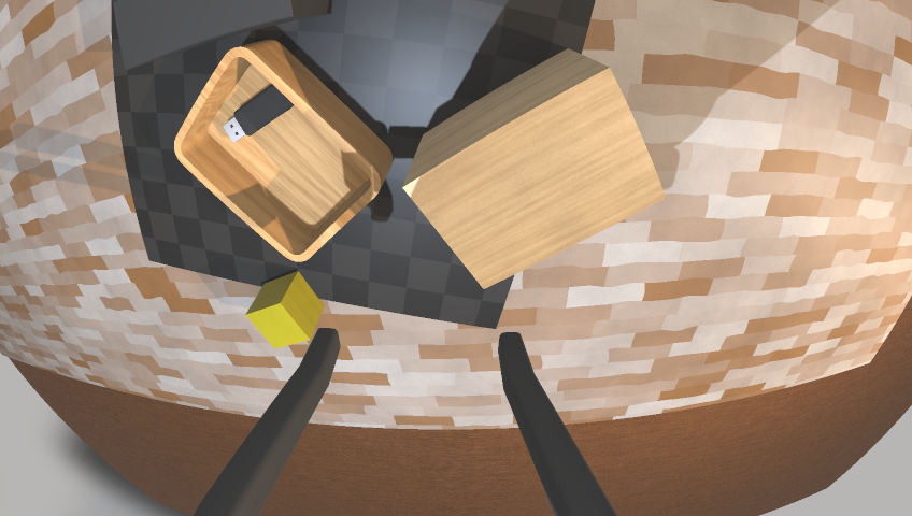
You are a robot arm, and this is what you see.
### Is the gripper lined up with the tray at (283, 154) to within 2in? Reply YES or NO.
NO

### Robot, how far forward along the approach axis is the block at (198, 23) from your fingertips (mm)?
34mm

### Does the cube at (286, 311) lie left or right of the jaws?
Left

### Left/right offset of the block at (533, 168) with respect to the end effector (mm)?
43mm to the right

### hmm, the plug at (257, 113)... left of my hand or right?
Left

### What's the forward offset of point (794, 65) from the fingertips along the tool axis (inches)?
2.5in

